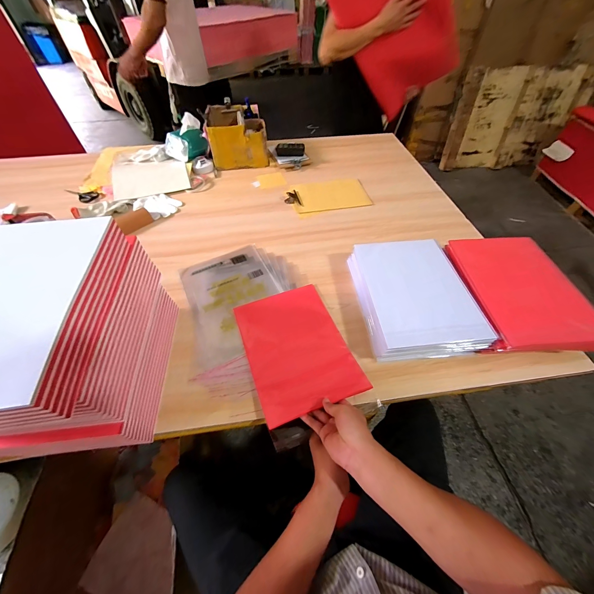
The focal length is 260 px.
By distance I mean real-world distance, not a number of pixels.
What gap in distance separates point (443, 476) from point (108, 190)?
4.280ft

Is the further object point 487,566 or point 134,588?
point 134,588

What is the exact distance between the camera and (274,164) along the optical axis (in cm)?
105.3

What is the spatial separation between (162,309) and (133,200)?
0.571 m

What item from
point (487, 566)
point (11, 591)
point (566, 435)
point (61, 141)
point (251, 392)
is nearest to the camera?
point (487, 566)

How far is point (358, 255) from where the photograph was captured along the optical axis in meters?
0.669

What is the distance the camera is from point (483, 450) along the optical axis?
3.729 feet

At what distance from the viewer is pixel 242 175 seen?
1.017 meters

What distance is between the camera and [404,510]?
0.341m

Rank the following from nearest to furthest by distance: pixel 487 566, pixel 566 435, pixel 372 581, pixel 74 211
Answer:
1. pixel 487 566
2. pixel 372 581
3. pixel 74 211
4. pixel 566 435

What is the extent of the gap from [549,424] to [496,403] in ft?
0.675

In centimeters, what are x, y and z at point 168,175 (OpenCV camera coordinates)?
(-47.8, -45.2, 98.0)

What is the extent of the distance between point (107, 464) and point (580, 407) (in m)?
1.996

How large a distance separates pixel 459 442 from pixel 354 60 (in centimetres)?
185.7

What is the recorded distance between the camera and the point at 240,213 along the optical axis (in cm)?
87.0

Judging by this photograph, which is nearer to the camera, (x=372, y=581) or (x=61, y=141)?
(x=372, y=581)

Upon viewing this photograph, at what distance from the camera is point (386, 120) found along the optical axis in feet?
4.995

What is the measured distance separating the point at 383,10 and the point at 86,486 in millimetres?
1950

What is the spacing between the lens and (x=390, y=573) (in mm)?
364

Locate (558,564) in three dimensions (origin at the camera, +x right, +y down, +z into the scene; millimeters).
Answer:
(924, 946, 934)

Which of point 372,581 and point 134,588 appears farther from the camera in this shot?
point 134,588

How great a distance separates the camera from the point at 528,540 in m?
0.966

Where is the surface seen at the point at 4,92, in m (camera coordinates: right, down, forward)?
(-1.570, -1.100, 1.417)
